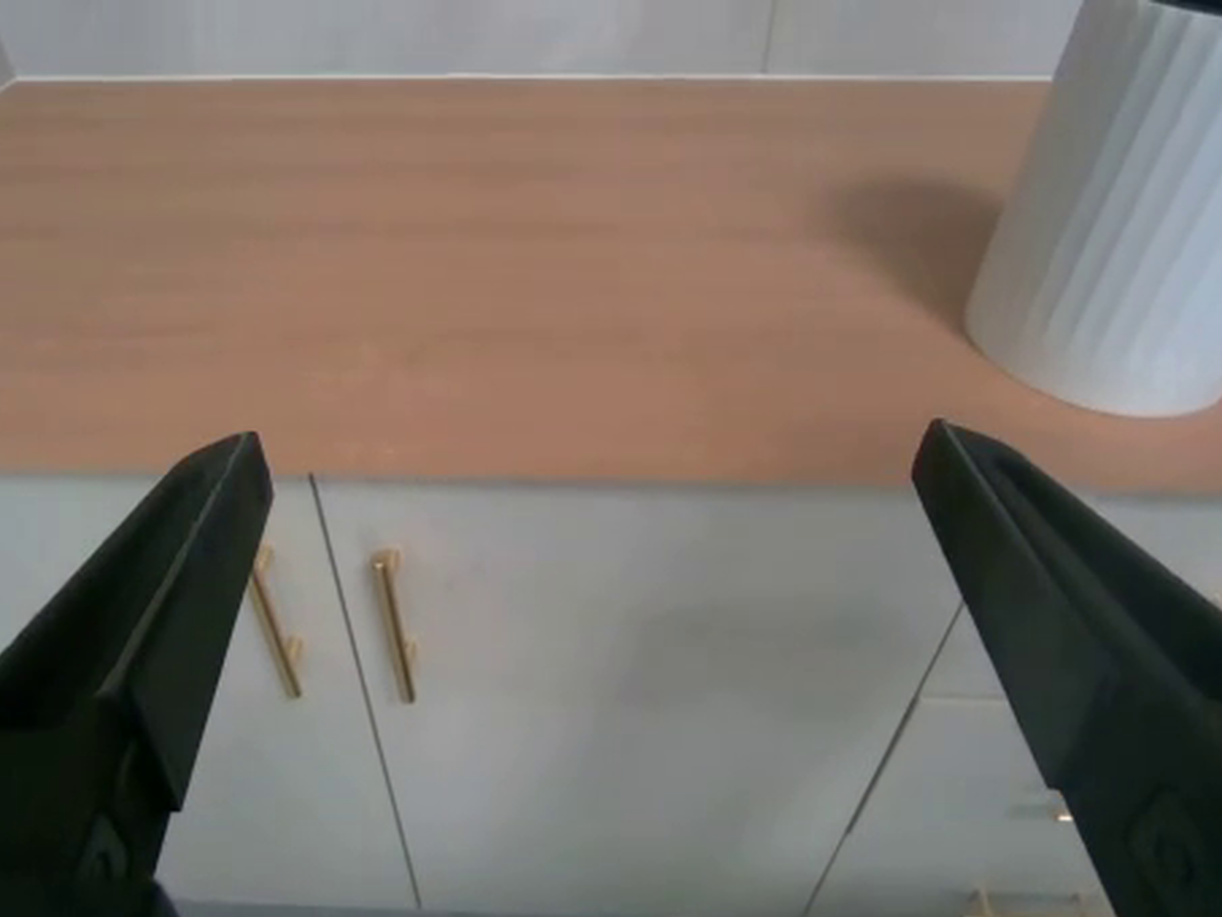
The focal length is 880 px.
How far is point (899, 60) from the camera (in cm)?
86.4
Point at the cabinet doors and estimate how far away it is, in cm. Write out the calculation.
Position in the image: (565, 702)
Endpoints: (373, 698), (907, 706)
Apparent size = sqrt((907 - 373)^2 + (706 - 698)^2) = 534 px
Physical size: about 39.3 cm
Distance from the camera = focal length * physical size / apparent size = 880 * 39.3 / 534 = 64.8 cm
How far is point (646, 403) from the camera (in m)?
0.490
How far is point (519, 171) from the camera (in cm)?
71.6
